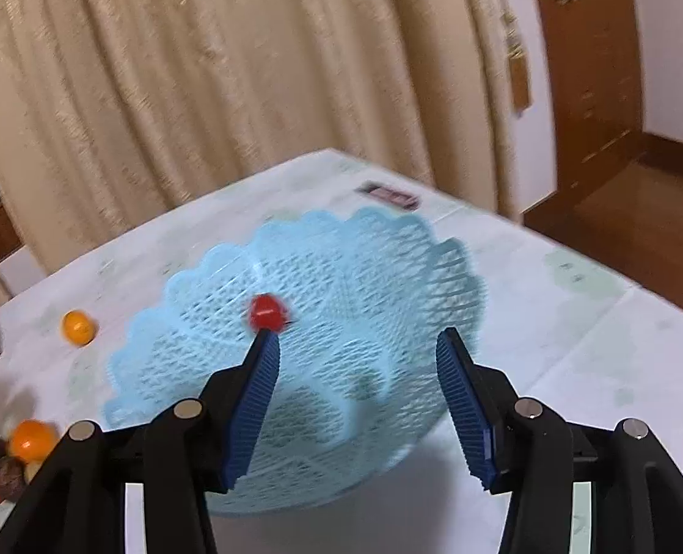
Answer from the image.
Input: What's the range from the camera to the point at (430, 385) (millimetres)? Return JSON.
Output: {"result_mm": 169}
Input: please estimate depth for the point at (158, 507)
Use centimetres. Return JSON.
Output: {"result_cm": 5.0}
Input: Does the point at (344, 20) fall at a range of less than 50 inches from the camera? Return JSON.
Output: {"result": true}
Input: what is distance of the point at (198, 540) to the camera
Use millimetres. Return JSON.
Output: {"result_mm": 45}
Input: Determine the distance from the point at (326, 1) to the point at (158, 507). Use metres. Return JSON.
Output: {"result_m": 0.818}
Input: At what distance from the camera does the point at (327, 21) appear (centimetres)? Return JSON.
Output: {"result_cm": 62.9}
